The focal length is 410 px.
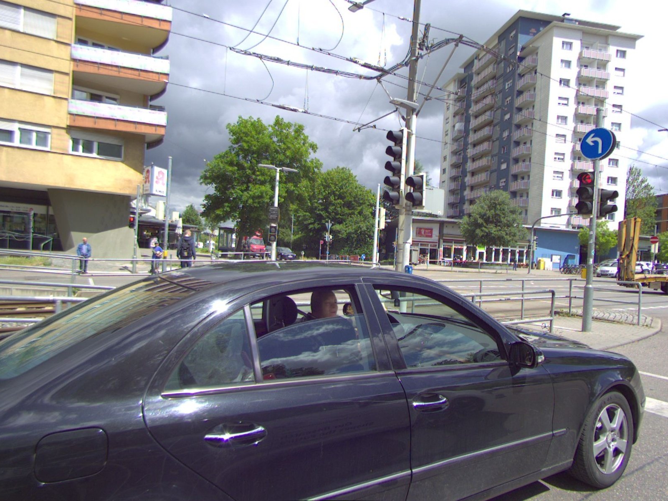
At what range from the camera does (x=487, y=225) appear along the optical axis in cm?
4873

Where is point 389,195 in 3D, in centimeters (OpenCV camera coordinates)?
(101, -96, 746)

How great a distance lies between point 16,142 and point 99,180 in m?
4.01

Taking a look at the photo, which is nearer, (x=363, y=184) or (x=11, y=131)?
(x=11, y=131)

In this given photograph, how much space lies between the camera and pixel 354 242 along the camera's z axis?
59800 millimetres

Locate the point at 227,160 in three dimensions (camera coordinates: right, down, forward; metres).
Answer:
(-7.57, -6.21, 29.43)

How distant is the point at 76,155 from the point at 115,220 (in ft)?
12.8

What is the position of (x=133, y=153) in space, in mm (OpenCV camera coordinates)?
(-11282, -5272, 23214)

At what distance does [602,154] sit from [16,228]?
28.8m

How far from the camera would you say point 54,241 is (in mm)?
25219

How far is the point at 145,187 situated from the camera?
23.1 m

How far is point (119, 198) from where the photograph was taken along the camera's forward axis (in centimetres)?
2405

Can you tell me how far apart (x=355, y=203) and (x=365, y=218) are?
16.0 feet

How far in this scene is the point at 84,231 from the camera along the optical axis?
2332cm

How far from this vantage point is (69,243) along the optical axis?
75.7 feet

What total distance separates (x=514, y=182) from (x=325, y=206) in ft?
104

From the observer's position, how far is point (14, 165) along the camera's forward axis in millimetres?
20808

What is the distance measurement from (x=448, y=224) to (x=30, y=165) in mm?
49218

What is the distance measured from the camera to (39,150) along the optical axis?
836 inches

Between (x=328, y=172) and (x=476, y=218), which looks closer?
(x=476, y=218)

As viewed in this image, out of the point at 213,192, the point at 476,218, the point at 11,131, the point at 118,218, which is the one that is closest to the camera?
the point at 11,131

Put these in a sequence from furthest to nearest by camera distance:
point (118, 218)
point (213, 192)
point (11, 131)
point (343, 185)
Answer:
point (343, 185) → point (213, 192) → point (118, 218) → point (11, 131)

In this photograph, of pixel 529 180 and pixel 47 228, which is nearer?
pixel 47 228
